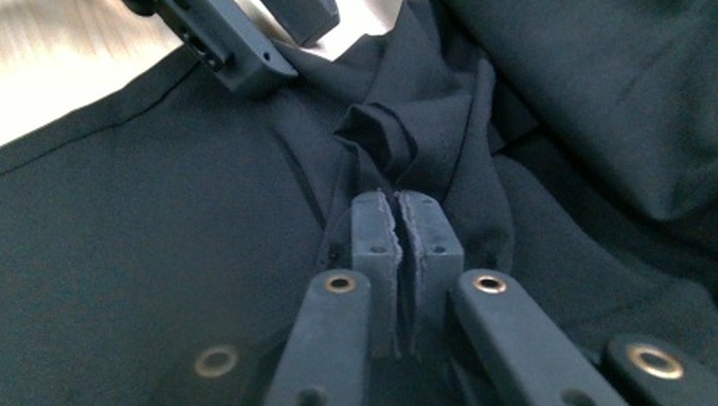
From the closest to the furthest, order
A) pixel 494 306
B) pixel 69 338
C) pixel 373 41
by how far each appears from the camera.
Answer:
pixel 494 306, pixel 69 338, pixel 373 41

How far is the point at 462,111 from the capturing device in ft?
0.393

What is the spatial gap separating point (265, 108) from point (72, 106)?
0.082m

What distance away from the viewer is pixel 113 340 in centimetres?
10.3

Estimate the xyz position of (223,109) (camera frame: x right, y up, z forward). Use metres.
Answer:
(-0.052, 0.036, 0.147)

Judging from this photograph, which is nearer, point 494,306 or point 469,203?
point 494,306

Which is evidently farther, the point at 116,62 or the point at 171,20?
the point at 116,62

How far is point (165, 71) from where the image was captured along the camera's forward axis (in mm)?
153

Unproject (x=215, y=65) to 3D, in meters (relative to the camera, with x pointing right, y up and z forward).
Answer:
(-0.046, 0.044, 0.121)

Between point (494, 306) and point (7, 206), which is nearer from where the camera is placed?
point (494, 306)

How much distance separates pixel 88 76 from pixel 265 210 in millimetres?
108

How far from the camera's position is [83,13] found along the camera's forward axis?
17.9 centimetres

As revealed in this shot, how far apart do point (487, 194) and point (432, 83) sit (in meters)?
0.052

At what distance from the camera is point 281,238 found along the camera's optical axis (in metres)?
0.119

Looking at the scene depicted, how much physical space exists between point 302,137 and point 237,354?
0.312ft

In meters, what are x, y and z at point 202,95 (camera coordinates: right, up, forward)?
(-0.062, 0.043, 0.151)

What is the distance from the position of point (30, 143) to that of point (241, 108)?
7.5 centimetres

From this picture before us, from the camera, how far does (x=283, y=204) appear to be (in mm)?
127

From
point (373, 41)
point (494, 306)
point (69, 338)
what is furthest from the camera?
point (373, 41)

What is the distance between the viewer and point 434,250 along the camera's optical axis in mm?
74

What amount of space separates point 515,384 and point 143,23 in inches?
8.03

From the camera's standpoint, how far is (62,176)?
0.129 meters

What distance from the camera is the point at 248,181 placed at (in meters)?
0.132
